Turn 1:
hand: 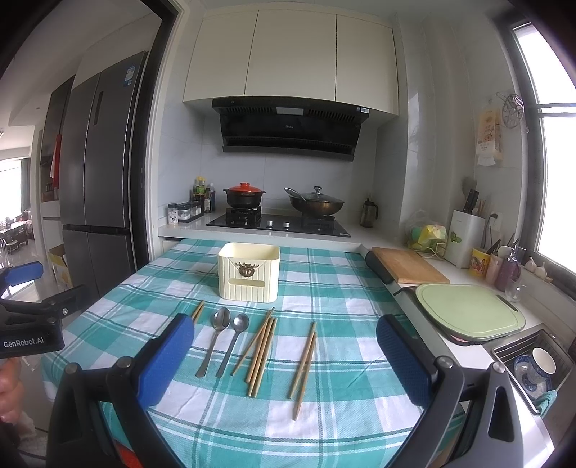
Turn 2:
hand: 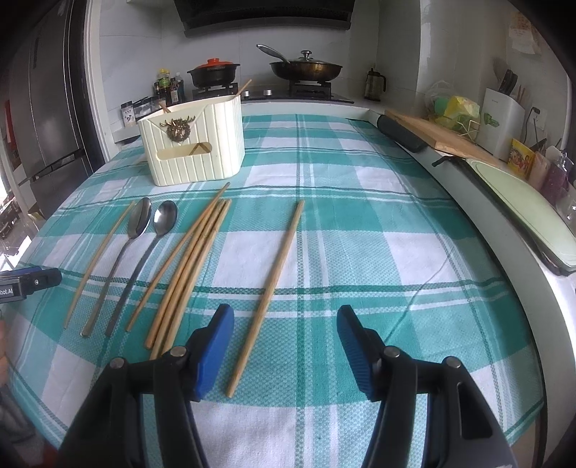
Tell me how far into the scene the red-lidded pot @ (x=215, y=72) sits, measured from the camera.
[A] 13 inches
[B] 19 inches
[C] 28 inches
C

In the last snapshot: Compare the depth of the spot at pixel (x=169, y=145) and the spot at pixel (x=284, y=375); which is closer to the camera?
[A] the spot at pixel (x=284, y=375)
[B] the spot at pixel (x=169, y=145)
A

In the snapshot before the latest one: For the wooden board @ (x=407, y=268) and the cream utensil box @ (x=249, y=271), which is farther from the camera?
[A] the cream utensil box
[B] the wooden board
B

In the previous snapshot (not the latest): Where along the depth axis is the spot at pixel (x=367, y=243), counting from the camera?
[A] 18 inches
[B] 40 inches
B

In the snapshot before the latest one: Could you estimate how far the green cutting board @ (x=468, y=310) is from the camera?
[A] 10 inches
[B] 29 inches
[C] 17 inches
C

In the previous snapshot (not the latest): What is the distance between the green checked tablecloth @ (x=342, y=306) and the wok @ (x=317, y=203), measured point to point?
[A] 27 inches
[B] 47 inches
A

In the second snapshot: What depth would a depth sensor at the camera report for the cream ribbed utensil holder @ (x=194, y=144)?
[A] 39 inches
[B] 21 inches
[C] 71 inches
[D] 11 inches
D

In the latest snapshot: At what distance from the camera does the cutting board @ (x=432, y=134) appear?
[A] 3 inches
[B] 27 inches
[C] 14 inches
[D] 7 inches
C

